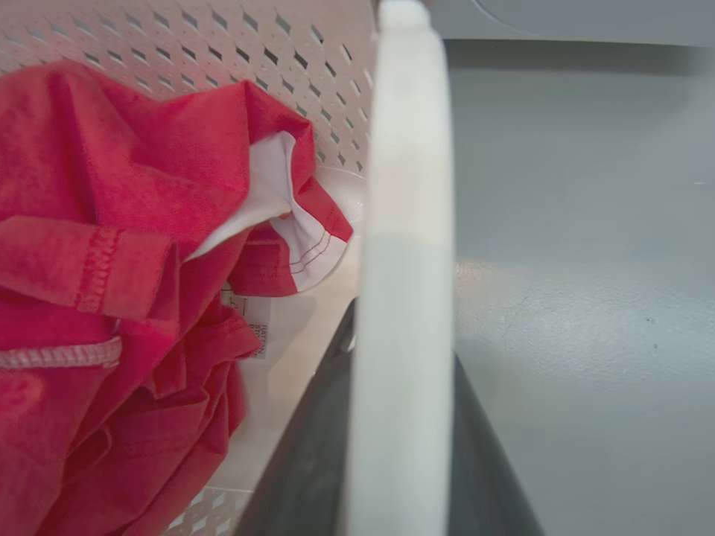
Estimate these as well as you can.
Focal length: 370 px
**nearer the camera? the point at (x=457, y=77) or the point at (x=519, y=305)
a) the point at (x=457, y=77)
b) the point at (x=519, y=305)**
b)

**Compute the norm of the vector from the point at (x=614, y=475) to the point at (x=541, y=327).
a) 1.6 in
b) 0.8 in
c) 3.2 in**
c)

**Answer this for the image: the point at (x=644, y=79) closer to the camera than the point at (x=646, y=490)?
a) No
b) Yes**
a)

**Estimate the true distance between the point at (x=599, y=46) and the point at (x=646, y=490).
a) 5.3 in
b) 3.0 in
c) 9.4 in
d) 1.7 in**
c)

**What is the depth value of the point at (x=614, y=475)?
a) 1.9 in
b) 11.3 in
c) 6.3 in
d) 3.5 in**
c)

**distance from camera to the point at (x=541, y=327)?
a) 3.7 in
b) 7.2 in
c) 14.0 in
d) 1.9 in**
b)

